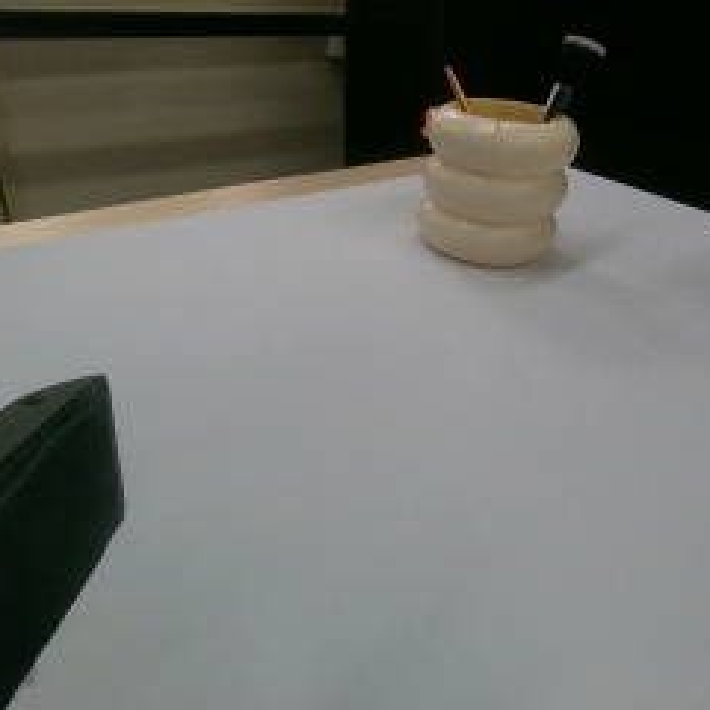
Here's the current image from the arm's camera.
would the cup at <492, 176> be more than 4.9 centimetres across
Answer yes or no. Yes
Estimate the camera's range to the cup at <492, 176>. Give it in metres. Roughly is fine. Depth: 0.42 metres.
